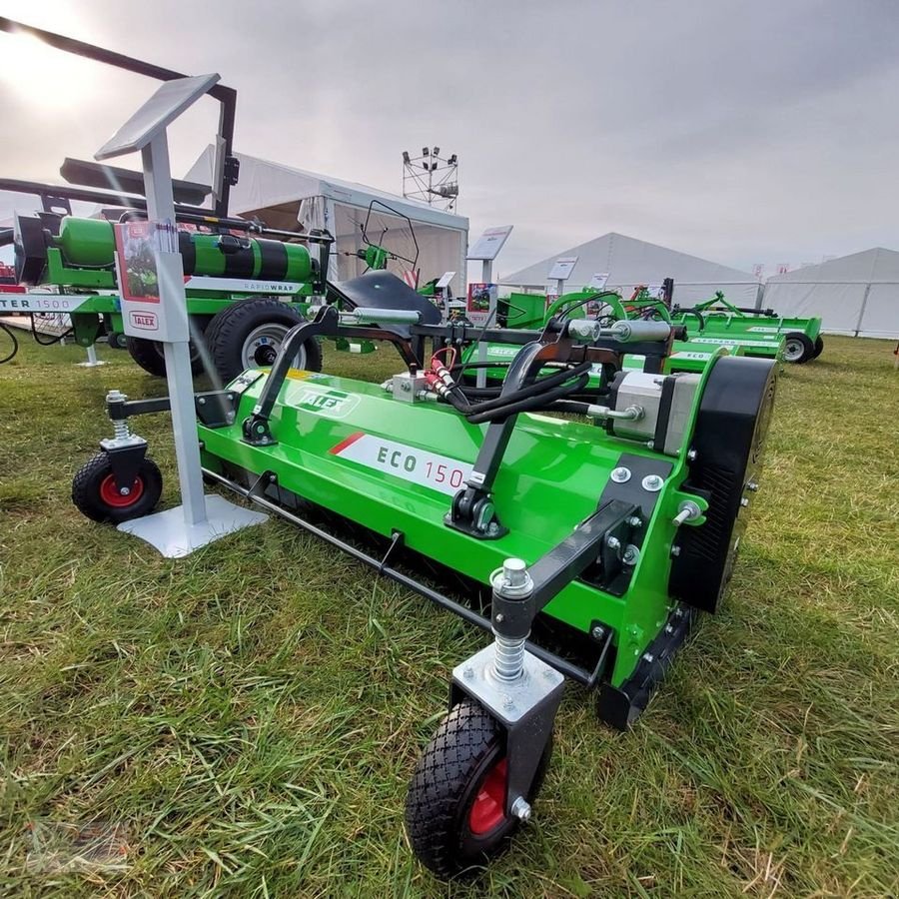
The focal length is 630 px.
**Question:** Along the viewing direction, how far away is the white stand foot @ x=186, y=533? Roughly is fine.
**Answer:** 6 ft.

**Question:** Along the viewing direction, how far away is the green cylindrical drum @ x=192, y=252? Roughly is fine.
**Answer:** 11 ft.

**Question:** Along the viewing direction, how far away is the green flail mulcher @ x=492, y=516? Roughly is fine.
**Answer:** 4 ft.

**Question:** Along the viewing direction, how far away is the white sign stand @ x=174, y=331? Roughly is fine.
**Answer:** 5 ft.

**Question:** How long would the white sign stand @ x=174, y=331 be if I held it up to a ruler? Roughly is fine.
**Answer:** I make the white sign stand @ x=174, y=331 about 4 ft.

